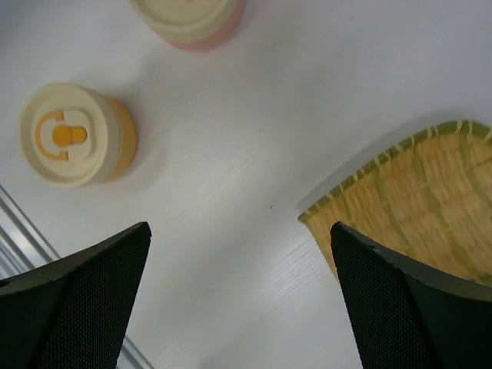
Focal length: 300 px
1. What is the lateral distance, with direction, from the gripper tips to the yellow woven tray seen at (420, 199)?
Approximately 19 centimeters to the right.
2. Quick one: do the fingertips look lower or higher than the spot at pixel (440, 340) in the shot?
In the shot, the fingertips appear higher than the spot at pixel (440, 340).
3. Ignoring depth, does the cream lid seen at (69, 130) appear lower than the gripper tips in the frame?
No.
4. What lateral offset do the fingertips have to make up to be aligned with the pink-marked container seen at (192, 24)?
Close to 5 centimeters to the left.
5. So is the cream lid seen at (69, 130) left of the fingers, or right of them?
Left.
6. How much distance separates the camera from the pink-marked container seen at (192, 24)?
Somewhere near 30 centimeters.
